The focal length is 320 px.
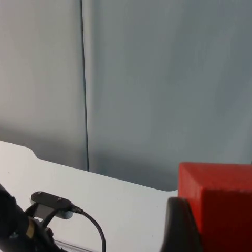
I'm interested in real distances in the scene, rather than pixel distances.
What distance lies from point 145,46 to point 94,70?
13.4cm

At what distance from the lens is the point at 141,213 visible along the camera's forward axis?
0.716 m

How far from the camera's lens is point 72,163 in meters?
0.914

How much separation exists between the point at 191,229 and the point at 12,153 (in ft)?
2.706

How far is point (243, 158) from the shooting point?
71.5 centimetres

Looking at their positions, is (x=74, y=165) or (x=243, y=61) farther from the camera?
(x=74, y=165)

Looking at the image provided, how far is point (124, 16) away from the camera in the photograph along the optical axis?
61.5 centimetres

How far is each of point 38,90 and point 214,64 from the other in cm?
42.7

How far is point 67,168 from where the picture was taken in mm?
816

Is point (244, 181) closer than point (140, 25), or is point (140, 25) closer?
point (244, 181)

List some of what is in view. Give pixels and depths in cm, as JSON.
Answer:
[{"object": "red cube", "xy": [243, 205], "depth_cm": 8.9}, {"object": "partition wall", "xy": [174, 79], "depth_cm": 65.6}]

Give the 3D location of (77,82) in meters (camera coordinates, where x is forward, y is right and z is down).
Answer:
(0.740, -0.111, -0.101)

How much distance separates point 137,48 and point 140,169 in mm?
334

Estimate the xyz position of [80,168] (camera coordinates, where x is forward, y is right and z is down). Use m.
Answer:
(0.916, -0.130, 0.121)

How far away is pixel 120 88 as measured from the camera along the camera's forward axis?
713mm

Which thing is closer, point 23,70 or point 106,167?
point 23,70

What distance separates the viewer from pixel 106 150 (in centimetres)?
84.1

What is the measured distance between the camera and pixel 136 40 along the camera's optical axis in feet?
2.082
